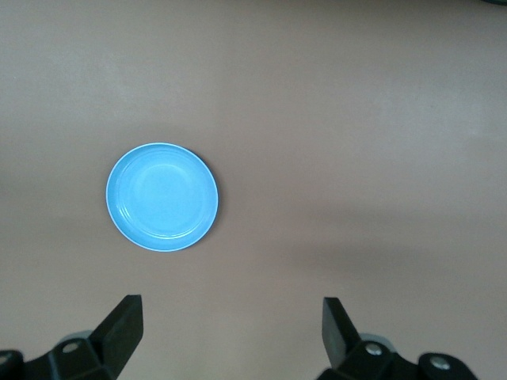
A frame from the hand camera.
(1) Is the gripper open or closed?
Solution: The gripper is open.
(2) With depth held fixed, what translation aligns the gripper with the plate @ (162, 197)?
Solution: Correction is 15.6 cm left and 0.1 cm up.
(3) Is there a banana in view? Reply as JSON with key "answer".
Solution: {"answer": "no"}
(4) what's the forward distance to the plate @ (162, 197) from the fingertips along the gripper's axis
Solution: Still 40.6 cm.
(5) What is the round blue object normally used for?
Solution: It is a plate, normally used for serving or holding food.
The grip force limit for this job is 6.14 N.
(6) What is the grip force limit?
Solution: 6.14 N
